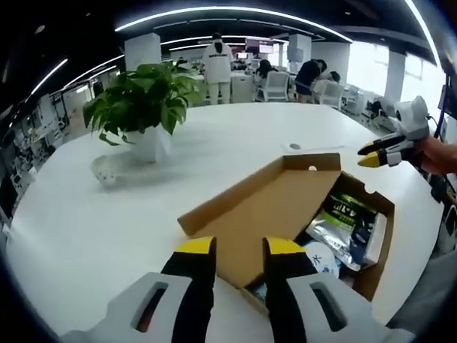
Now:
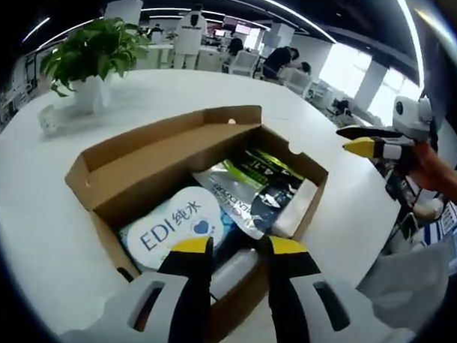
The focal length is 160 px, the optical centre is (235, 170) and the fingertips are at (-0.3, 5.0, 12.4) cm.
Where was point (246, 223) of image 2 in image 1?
[349, 261]
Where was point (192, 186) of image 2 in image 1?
[310, 242]
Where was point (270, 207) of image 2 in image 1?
[360, 244]
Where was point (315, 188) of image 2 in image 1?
[385, 220]
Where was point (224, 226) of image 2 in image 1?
[338, 267]
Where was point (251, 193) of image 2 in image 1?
[346, 235]
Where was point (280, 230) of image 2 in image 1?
[369, 260]
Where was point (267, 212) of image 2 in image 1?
[359, 249]
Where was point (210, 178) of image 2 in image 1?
[316, 229]
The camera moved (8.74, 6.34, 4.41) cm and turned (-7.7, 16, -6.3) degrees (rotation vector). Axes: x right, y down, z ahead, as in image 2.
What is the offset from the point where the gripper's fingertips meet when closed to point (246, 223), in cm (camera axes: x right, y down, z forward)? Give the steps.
Same point in image 1: (349, 261)
Lens distortion: too large to triangulate
Depth ≈ 17.1 cm
Right of the camera ≈ 1.3 cm
Down from the camera ≈ 5.9 cm
From the fingertips = (right, down, depth) - fingertips = (1.3, 5.9, 17.1) - (-0.3, 5.0, 12.4) = (1.6, 0.9, 4.7) cm
Between the fingers? no
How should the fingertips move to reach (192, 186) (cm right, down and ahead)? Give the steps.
Same point in image 1: (310, 242)
Lens distortion: too large to triangulate
Depth ≈ 18.5 cm
Right of the camera = (x - centre x) · depth / focal length = (192 - 235) · 18.5 / 160 = -5.0 cm
Down from the camera = (y - centre y) · depth / focal length = (186 - 170) · 18.5 / 160 = 1.9 cm
From the fingertips = (right, down, depth) - fingertips = (-5.0, 1.9, 18.5) - (-0.3, 5.0, 12.4) = (-4.7, -3.1, 6.1) cm
Between the fingers? no
